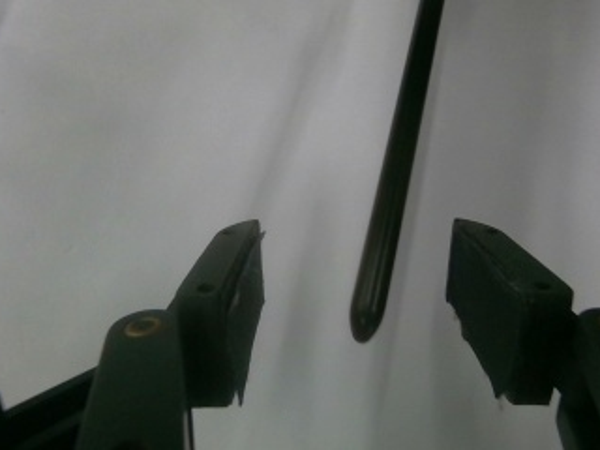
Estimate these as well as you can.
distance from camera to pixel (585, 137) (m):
0.170
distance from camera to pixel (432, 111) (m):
0.173
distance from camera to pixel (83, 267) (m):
0.160
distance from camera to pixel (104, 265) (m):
0.160
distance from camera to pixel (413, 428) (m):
0.148
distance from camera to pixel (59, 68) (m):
0.177
